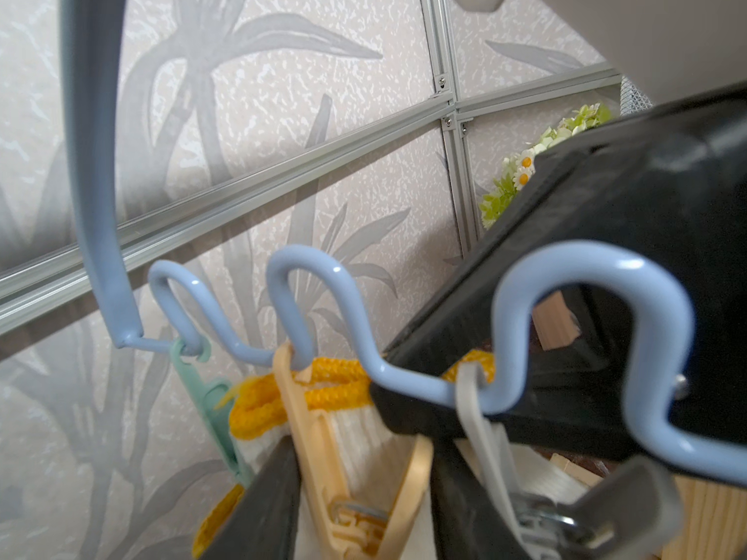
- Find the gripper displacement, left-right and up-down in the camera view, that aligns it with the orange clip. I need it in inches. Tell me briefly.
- I'd say 0.1 inches to the left and 0.3 inches down.
